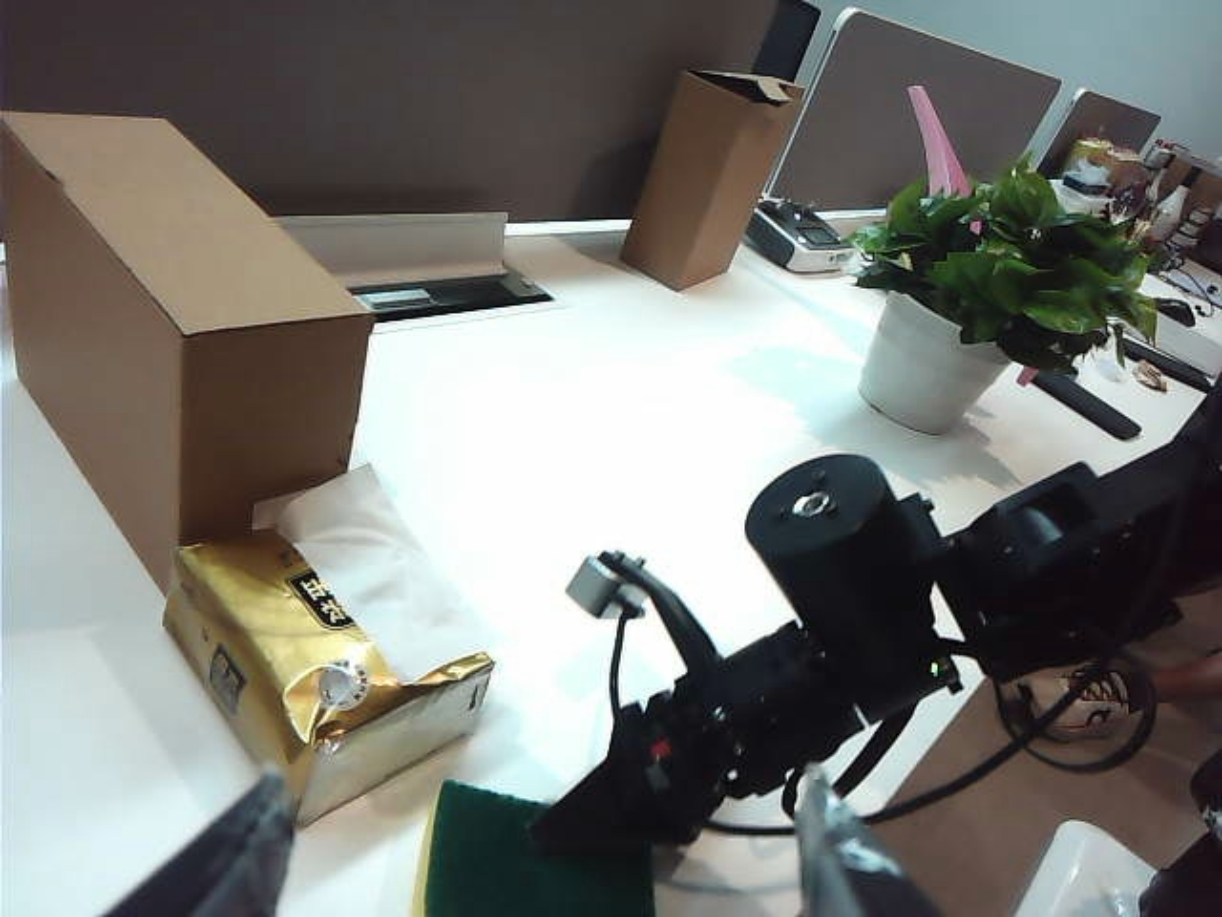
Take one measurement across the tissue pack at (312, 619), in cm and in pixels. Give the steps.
Real span ≈ 13.7 cm
Edges: (255, 533), (407, 762)
Span in the image = √((407 − 255)² + (762 − 533)²) = 275 px
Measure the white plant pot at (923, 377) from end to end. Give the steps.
Real span ≈ 12.6 cm
Edges: (873, 342), (975, 400)
Span in the image = √((975 − 873)² + (400 − 342)²) = 117 px
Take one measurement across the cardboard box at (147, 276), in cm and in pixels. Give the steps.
Real span ≈ 25.1 cm
Edges: (40, 116), (291, 490)
Span in the image = √((291 − 40)² + (490 − 116)²) = 450 px
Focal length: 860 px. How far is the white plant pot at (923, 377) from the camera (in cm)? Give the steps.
Depth = focal length × real span ÷ span in the image = 860 × 12.6 ÷ 117 = 92.6 cm
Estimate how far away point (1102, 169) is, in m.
2.391
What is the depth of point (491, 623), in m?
0.527
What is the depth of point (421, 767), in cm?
43.4
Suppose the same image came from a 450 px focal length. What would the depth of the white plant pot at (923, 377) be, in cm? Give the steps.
Depth = focal length × real span ÷ span in the image = 450 × 12.6 ÷ 117 = 48.5 cm
